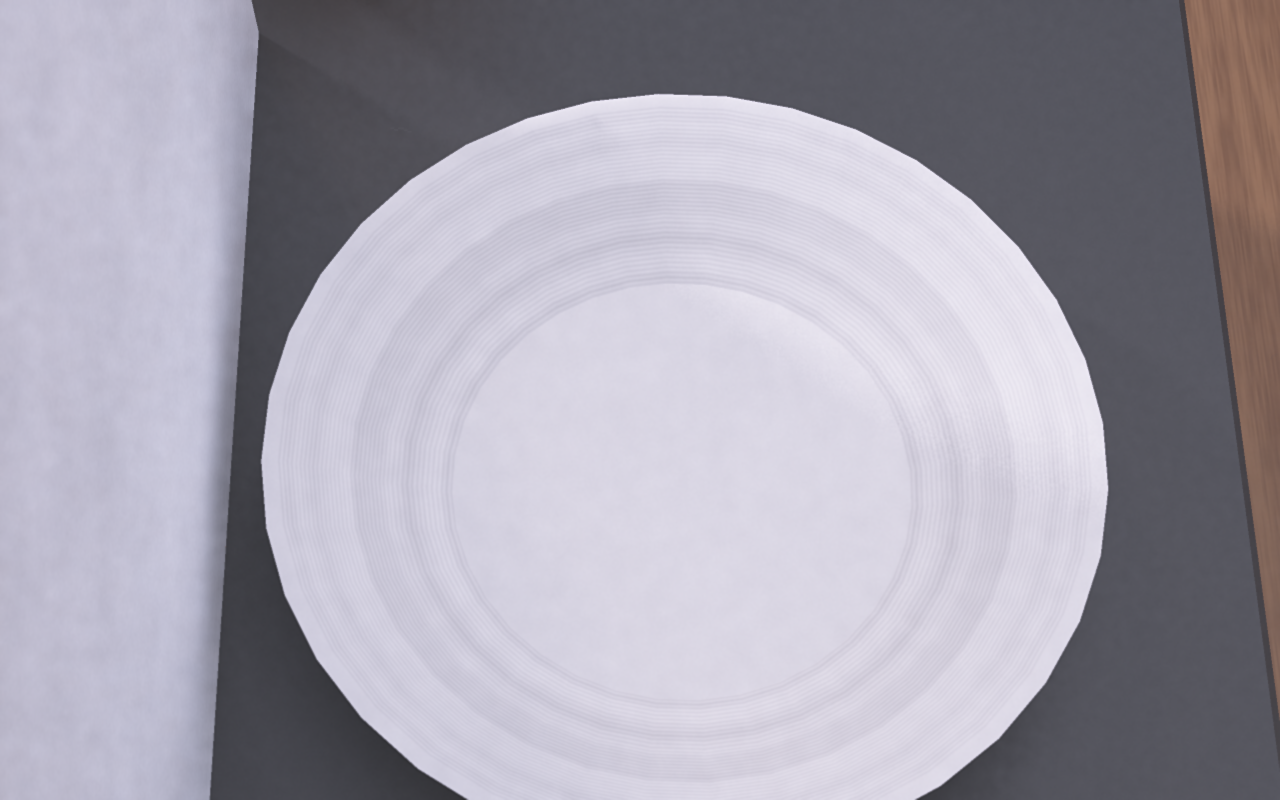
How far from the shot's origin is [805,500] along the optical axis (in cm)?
43.0

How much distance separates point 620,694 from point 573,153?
4.58 inches

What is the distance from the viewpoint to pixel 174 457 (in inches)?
14.69

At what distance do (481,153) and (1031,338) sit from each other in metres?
0.12

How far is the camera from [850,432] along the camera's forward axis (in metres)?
0.44

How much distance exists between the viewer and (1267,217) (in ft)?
3.92

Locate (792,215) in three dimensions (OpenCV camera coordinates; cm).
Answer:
(3.2, -3.9, 45.0)

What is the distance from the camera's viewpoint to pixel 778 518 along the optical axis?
1.403 feet

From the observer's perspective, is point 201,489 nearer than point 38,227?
No

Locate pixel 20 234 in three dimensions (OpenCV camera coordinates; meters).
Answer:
(-0.079, -0.021, 0.271)

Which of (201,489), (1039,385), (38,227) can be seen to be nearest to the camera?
(38,227)

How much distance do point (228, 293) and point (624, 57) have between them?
0.11m

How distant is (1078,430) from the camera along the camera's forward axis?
1.373ft

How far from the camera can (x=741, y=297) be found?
451mm

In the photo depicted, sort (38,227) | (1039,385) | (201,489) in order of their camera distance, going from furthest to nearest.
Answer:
(1039,385), (201,489), (38,227)

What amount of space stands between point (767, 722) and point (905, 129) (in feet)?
0.48

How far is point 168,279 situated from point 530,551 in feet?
0.31

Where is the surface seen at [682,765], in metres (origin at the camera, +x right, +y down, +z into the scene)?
(0.008, 0.068, 0.395)

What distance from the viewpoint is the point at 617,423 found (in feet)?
1.43

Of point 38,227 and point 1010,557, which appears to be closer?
point 38,227

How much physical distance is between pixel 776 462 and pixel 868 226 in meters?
0.06

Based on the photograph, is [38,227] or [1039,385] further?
[1039,385]

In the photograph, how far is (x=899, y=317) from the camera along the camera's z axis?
1.454ft
